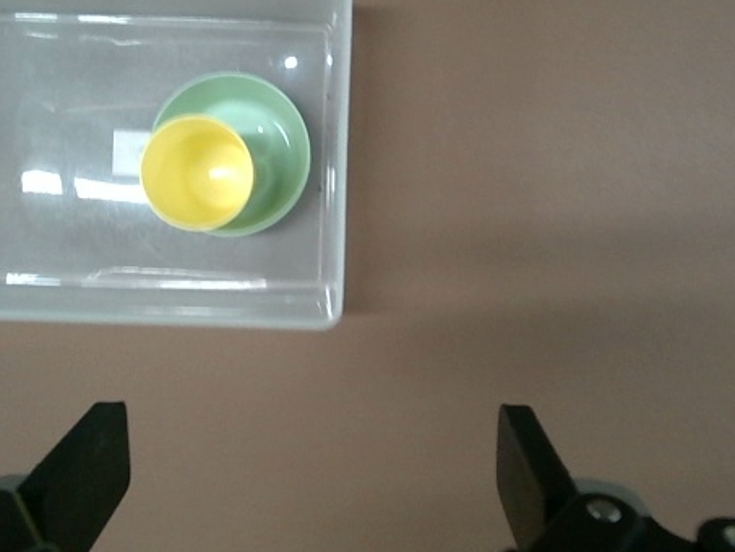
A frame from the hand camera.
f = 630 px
What left-right shift would put the TCP in line with the mint-green bowl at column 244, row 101? A rough figure will do. Use a full sentence.
In the left-right direction, the mint-green bowl is displaced from the claw by 8 centimetres left.
Is the yellow cup less than 20 centimetres away from the gripper tips or not? True or false?
False
Tell me how much farther the gripper must advance to line up with the mint-green bowl. A rough figure will do. Use a full sentence.
Along the gripper's pointing direction, the mint-green bowl lies ahead of the fingertips by 34 centimetres.
In this wrist-cam shot, should you move up or down to point straight at the mint-green bowl? Use a full sentence.
As shown by the wrist cam, the gripper reaches the mint-green bowl in aim by moving up.
